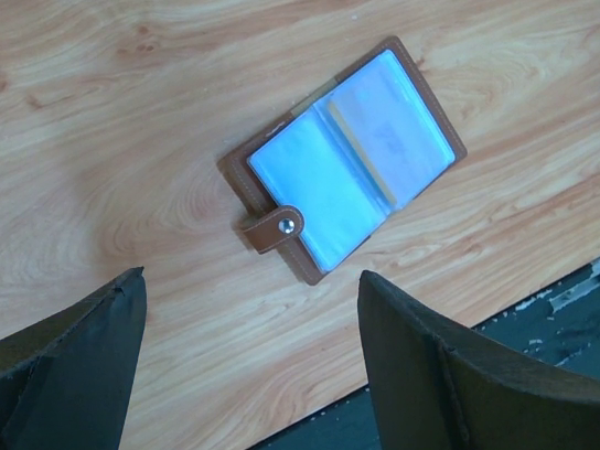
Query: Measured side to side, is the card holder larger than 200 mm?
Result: Nope
